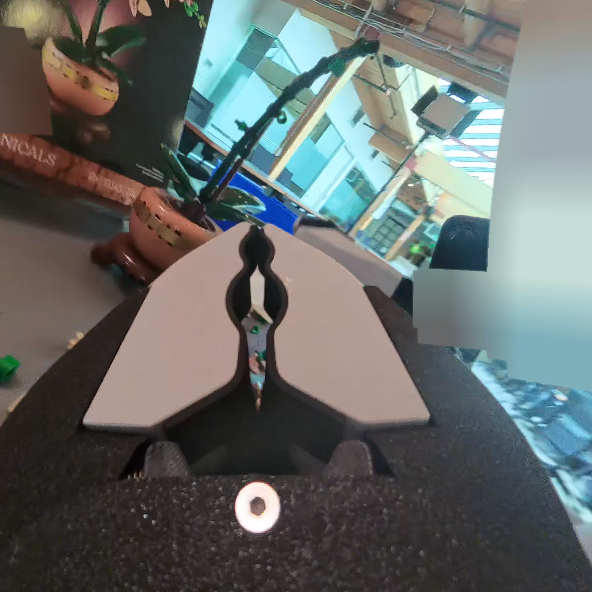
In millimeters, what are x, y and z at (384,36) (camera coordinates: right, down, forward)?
(1028, -3105, 4165)

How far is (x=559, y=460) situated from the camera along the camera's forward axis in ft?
12.995

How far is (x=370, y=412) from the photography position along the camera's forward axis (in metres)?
0.070

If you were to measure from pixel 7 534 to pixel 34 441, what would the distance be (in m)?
0.013

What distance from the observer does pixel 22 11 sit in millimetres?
205

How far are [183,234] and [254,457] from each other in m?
0.148

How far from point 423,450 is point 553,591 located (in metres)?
0.020

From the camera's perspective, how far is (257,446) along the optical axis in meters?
0.193

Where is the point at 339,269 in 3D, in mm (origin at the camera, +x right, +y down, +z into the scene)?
(11, -8, 103)

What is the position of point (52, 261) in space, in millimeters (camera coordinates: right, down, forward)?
(-168, -24, 233)

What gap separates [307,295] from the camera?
3.69 inches

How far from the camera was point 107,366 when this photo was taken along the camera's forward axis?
2.88 inches

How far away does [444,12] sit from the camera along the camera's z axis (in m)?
3.753

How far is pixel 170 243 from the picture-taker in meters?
0.251

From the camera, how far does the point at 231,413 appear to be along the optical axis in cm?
7.4
